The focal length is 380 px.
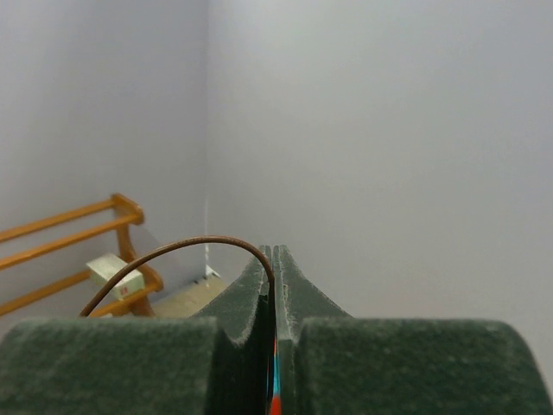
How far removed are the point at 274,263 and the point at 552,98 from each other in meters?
0.488

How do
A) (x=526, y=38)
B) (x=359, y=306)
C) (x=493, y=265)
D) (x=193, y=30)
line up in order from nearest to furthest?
(x=526, y=38) → (x=493, y=265) → (x=359, y=306) → (x=193, y=30)

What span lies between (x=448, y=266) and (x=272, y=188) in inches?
14.93

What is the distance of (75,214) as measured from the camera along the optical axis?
2.256 ft

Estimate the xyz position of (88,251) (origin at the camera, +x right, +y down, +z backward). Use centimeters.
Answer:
(-38.5, 9.0, -76.5)

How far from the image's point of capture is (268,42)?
71.0cm

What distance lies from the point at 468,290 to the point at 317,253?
29.0cm

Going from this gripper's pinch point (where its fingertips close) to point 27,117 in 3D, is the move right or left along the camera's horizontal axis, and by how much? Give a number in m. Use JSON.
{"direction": "left", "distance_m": 0.408}

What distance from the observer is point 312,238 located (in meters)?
0.769

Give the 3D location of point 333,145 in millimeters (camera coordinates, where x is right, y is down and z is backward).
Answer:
(101, -110, -673)

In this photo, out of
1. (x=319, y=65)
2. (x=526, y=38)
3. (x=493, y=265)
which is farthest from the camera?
(x=319, y=65)

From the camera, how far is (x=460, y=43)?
496 millimetres

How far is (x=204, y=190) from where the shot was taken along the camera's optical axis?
3.188 ft

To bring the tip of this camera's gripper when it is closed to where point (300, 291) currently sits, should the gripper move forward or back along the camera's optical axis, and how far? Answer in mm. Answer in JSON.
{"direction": "back", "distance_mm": 55}

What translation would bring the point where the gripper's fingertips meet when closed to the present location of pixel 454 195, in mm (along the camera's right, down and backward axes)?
(266, -35, -404)

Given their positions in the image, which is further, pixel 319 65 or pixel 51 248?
pixel 319 65

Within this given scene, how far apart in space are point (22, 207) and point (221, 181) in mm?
416

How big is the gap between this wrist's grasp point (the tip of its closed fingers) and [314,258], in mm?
639

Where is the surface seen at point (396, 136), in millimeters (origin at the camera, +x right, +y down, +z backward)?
(188, -112, -590)

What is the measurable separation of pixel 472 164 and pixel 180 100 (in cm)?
59.2

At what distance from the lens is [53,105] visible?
2.085 feet

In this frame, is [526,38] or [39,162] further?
[39,162]

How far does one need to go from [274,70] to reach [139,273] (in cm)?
46.1

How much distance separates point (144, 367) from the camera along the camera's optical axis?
3.1cm

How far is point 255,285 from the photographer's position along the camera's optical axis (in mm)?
98

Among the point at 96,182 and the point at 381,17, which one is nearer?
the point at 381,17

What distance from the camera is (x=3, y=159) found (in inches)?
23.90
